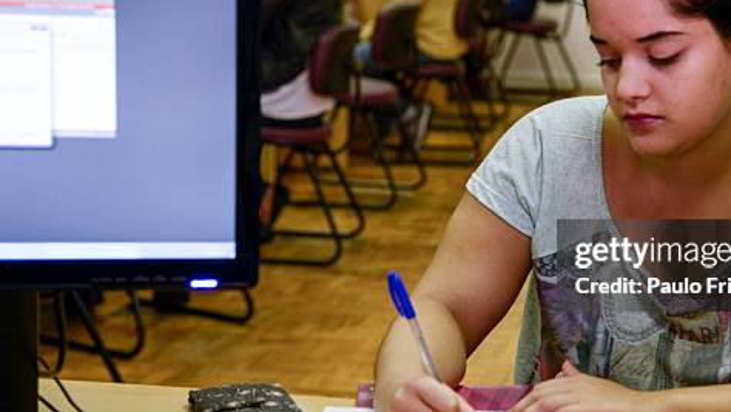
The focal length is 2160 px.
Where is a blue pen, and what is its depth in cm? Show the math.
Pixel: (412, 320)
Opposite edges: (390, 270), (440, 381)
Span in pixels = √((440 - 390)² + (381 - 270)²) = 122 px
Actual span ≈ 10.0 cm
Distance = focal length · actual span / span in pixels = 2160 · 10.0 / 122 = 177.0 cm
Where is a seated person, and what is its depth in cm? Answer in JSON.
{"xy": [666, 172], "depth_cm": 199.1}
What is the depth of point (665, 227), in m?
1.98
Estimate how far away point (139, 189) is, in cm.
182.6
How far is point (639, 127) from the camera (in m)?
1.86
